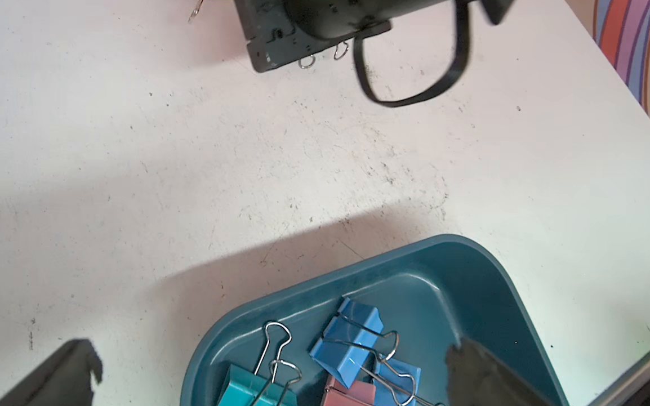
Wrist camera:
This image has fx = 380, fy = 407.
Give the range difference of pixel (515, 44) relative to pixel (356, 298).
about 18.1 cm

Tell me how far it is between pixel (338, 353) and pixel (255, 87).
about 22.2 cm

Estimate how far from the lens pixel (338, 353) is.
about 29.8 cm

